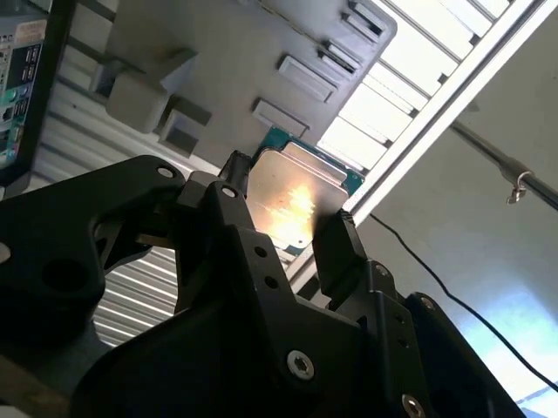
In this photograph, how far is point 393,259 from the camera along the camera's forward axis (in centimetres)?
156.7

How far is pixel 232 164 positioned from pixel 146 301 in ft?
1.425

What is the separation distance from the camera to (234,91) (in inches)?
13.14

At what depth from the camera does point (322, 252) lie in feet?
0.480

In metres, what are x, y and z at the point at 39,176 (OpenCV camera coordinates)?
(-0.272, -0.036, 0.388)

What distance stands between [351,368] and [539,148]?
1565 millimetres

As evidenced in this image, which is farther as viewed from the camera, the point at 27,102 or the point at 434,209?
the point at 434,209

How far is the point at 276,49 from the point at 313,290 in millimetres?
322

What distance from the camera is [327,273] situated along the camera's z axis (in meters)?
0.136

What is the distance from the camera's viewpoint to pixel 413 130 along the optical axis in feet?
1.192

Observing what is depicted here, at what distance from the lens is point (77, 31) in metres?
0.310

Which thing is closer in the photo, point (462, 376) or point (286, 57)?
point (462, 376)

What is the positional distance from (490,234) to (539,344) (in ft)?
3.134

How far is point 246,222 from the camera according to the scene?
0.325 feet

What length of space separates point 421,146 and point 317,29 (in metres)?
0.165

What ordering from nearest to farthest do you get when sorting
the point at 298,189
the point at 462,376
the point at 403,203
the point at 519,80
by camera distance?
the point at 462,376 → the point at 298,189 → the point at 519,80 → the point at 403,203

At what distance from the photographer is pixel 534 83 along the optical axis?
45.31 inches

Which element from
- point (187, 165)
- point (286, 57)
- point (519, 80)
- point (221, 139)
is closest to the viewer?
point (286, 57)

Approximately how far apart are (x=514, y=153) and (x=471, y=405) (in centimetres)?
149.9

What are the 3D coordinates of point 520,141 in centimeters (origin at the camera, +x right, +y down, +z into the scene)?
(89.9, -24.8, 126.4)

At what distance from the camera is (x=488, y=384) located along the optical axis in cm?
8.6

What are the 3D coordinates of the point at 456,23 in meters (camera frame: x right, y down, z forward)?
(0.161, -0.168, 0.309)

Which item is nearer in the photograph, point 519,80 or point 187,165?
point 187,165
